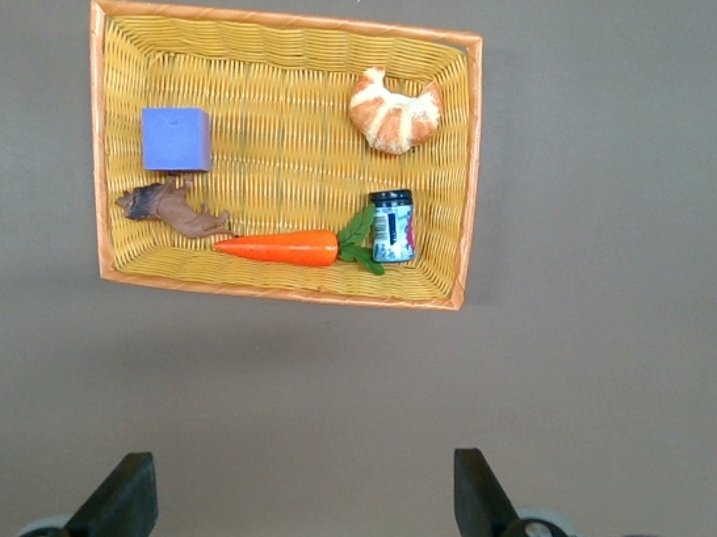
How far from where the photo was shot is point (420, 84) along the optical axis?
572 mm

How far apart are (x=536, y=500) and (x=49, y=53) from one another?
79.8 centimetres

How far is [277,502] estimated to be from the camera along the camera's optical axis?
2.087 feet

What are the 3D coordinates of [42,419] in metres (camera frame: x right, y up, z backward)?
(-0.392, -0.188, -0.611)

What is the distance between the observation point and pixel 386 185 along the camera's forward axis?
0.59 meters

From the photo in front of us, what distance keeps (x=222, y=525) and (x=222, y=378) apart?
0.642 ft

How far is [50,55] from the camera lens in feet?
1.83

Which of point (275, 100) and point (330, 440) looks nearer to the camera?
point (275, 100)

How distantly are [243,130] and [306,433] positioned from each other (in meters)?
0.37

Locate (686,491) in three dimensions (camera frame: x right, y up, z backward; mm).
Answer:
(422, -288, -663)

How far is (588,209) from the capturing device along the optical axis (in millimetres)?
607

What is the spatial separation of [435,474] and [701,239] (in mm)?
431

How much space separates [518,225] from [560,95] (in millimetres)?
154

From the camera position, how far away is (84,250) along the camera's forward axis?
0.59 m

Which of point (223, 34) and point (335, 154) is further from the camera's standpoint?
point (335, 154)

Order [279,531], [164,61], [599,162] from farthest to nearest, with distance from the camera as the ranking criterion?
[279,531] → [599,162] → [164,61]

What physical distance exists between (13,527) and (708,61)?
39.75 inches

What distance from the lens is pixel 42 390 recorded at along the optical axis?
60.7cm

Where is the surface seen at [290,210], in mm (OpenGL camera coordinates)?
(-79, 67, -592)

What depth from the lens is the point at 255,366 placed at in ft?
2.01

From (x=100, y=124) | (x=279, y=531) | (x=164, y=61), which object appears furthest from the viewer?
(x=279, y=531)

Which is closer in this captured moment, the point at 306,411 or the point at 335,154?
the point at 335,154

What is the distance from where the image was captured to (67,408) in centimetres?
61.1
